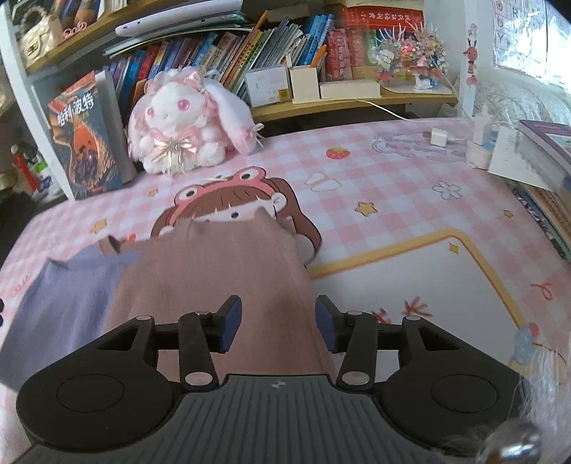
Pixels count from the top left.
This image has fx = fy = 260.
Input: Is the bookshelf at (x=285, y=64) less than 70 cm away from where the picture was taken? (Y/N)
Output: Y
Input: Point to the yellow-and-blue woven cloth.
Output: not in the image
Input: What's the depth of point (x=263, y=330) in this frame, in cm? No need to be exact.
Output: 20 cm
